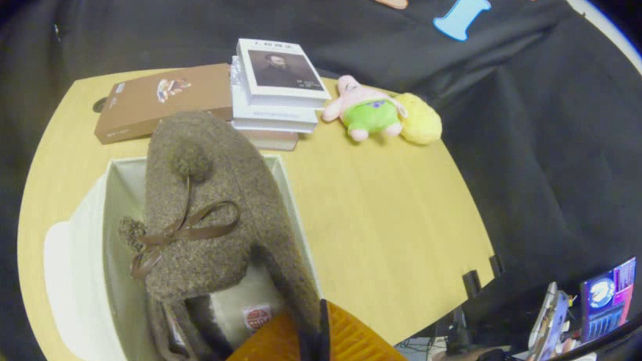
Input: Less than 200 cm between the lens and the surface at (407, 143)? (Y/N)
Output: Y
